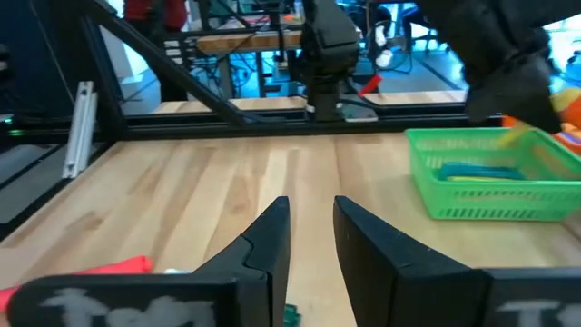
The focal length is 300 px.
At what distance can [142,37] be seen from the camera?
0.426 metres

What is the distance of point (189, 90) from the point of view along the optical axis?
17.99 inches

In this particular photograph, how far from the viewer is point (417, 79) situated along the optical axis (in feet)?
10.029

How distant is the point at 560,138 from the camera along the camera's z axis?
322mm

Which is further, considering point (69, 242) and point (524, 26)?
point (69, 242)

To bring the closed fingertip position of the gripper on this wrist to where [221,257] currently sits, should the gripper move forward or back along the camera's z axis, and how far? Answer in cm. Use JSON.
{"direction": "back", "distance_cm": 4.6}

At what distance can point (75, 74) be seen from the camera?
44.4cm

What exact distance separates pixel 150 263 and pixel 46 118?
1.508 ft

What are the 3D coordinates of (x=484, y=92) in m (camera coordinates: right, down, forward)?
(0.178, -0.062, 0.267)

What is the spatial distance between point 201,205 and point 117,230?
0.298ft

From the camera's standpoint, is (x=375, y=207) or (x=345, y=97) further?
(x=345, y=97)

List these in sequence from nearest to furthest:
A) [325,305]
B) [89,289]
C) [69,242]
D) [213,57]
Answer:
[89,289]
[325,305]
[69,242]
[213,57]

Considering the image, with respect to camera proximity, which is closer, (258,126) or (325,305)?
(325,305)

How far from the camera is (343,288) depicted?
245 millimetres

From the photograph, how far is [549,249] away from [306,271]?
0.221 m

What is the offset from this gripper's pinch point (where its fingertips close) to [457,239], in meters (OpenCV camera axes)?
(0.151, 0.057, 0.172)

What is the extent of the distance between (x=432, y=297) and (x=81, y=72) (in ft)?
1.778

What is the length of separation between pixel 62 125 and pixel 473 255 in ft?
2.142

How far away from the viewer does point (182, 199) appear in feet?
1.184

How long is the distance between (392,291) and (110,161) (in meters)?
0.489

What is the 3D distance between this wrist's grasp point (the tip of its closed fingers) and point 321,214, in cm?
21.9

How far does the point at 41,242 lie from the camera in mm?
310

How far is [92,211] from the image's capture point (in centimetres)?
35.0

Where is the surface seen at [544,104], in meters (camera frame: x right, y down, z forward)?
(0.229, -0.050, 0.262)

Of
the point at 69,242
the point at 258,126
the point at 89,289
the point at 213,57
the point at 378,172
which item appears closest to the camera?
the point at 89,289

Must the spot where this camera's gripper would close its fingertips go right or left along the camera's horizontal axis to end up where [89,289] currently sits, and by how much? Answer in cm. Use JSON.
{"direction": "left", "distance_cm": 3.4}

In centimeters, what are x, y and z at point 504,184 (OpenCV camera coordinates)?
(19.3, 2.2, 26.3)
